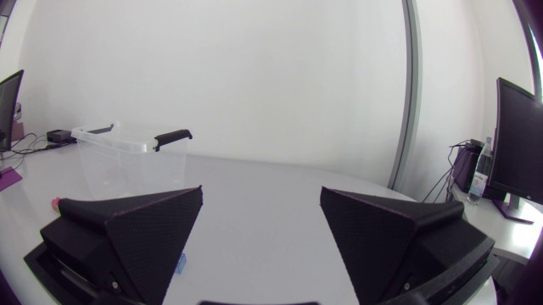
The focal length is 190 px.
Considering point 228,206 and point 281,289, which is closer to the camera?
point 281,289

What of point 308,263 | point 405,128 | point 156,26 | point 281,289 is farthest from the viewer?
point 156,26

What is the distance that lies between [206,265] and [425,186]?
1.271m

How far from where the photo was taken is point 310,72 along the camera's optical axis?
0.741 m

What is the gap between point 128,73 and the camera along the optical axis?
0.715 meters

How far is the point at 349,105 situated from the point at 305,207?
517 mm

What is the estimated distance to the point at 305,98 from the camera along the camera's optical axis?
2.506 ft

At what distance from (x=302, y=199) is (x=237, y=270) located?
30.3 centimetres

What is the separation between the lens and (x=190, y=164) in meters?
0.682

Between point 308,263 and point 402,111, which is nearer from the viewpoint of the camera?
point 308,263

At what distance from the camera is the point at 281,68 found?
73.6cm

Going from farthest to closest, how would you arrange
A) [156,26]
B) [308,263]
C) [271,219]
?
[156,26]
[271,219]
[308,263]

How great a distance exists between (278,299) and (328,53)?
0.831 m

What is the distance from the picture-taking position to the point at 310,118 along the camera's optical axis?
78.1 centimetres

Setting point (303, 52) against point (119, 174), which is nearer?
point (119, 174)

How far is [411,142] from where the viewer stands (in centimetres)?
55.3

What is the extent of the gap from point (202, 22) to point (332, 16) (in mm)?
569

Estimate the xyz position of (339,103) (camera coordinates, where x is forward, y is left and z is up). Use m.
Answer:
(0.770, -0.324, 0.167)

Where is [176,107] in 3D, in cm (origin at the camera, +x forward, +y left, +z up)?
(75.9, 37.2, 15.3)

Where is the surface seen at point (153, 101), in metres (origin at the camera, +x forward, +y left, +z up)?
(0.749, 0.495, 0.187)

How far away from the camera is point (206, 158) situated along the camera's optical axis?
0.771m

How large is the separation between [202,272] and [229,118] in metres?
0.618

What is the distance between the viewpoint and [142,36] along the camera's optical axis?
679 mm
